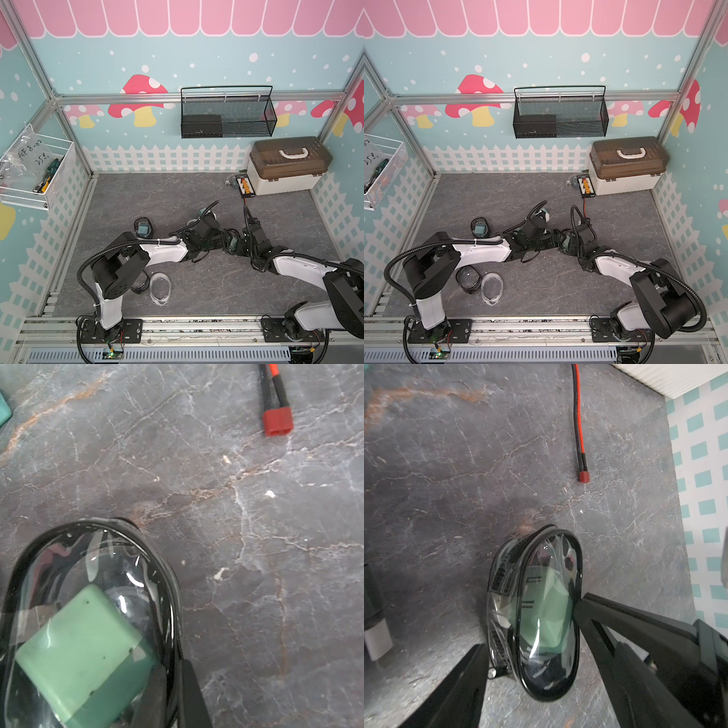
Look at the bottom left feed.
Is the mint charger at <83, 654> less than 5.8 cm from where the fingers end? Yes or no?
yes
